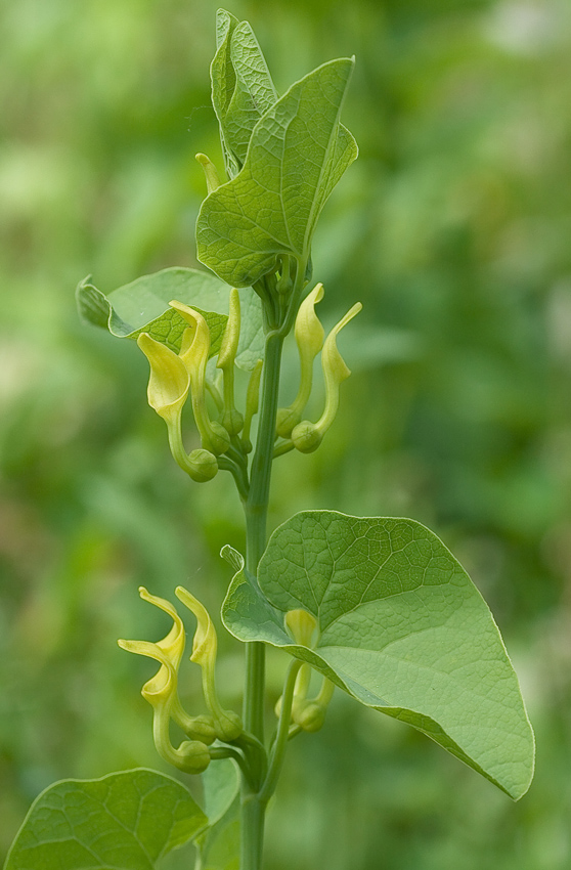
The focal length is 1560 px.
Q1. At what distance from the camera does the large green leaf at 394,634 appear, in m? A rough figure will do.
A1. 0.22 meters.

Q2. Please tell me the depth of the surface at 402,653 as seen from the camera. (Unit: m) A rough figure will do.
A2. 0.22 meters.

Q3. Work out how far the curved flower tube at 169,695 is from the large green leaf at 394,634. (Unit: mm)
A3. 35 millimeters.

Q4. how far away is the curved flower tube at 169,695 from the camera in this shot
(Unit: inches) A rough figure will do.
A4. 9 inches.

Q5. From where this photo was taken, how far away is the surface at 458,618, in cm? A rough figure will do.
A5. 22 centimeters.

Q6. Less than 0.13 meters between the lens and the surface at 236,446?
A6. No.

